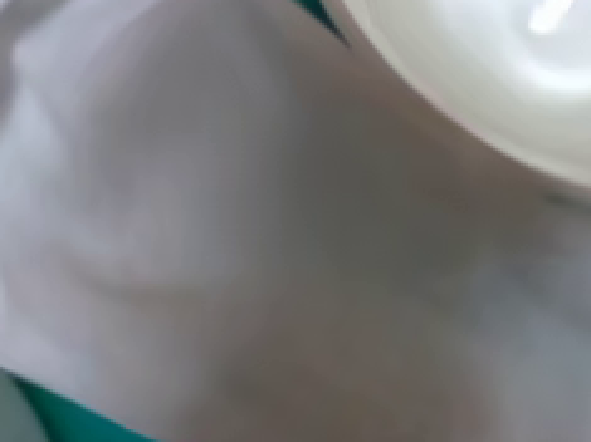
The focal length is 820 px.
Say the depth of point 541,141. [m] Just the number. 0.141
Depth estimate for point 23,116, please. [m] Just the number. 0.148
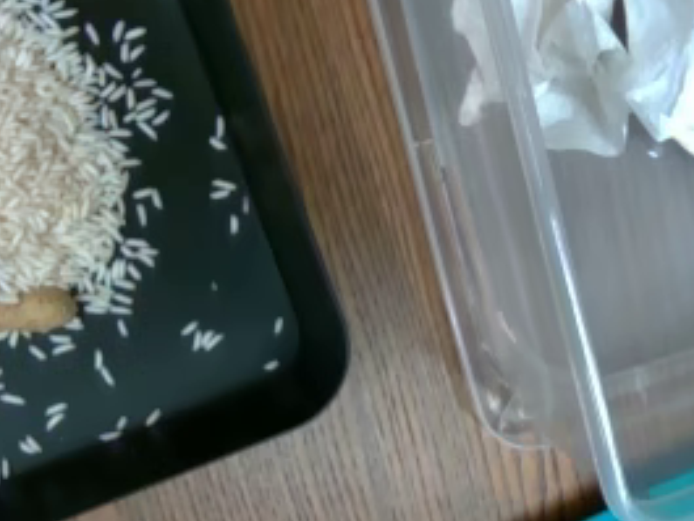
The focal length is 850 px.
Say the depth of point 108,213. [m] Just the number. 0.282
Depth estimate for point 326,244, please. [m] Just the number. 0.299
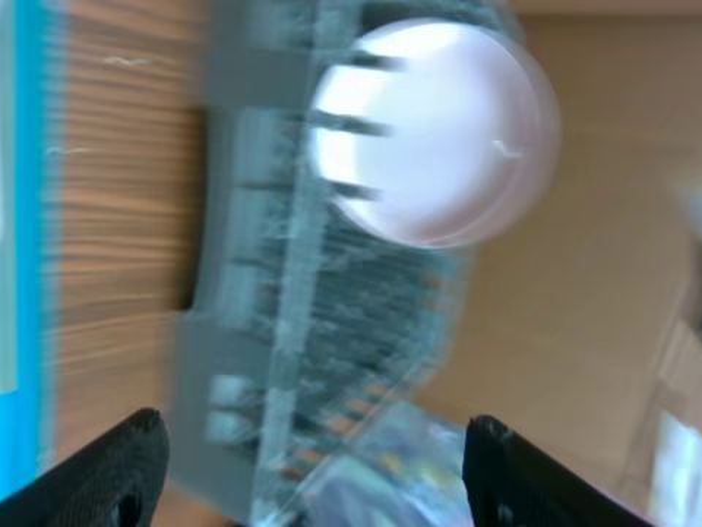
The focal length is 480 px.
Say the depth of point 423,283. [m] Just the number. 0.763
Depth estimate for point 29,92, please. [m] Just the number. 0.225
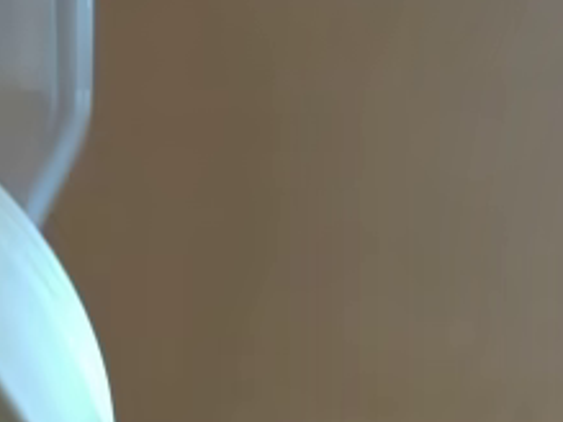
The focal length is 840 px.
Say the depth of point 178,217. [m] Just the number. 0.710
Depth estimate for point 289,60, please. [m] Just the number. 0.610
